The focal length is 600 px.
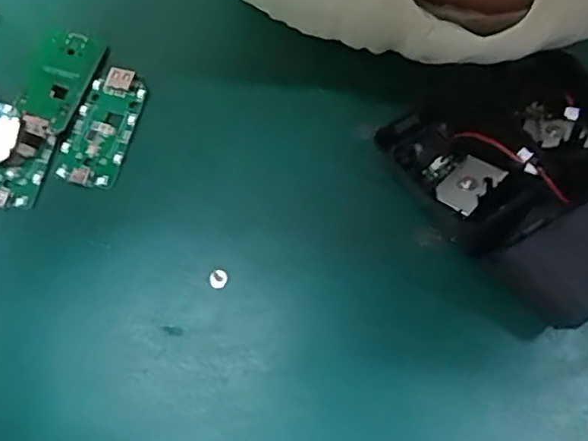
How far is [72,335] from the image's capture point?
337 millimetres

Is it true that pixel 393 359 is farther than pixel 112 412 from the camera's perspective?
No

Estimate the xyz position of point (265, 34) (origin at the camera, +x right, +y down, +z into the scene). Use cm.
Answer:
(-1.5, -10.3, 33.1)

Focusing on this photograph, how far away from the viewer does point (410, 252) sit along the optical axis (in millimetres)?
281

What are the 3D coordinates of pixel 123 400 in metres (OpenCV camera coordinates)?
(-0.092, 0.097, 0.325)

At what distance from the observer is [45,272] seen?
340 millimetres

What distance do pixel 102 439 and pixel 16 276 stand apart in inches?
4.08

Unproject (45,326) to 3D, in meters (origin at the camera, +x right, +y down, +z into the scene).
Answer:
(-0.141, 0.060, 0.337)

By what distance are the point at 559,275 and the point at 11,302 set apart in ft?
0.92

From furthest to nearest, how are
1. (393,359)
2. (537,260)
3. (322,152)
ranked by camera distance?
(322,152), (393,359), (537,260)

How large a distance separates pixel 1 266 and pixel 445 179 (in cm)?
24.7

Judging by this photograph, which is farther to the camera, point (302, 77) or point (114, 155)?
point (302, 77)

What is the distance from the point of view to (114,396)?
0.33 meters

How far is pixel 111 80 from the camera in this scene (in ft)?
0.99

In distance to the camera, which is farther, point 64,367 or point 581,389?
point 64,367

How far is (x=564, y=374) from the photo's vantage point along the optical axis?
0.797 ft

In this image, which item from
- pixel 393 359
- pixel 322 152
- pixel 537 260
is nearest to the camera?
pixel 537 260

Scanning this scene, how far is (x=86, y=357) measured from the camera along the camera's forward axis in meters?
0.33

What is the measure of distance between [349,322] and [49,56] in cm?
20.6

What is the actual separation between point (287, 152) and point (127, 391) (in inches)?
6.14

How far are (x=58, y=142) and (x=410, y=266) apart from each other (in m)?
0.18

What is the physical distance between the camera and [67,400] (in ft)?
1.07

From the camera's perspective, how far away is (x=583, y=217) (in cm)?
22.9
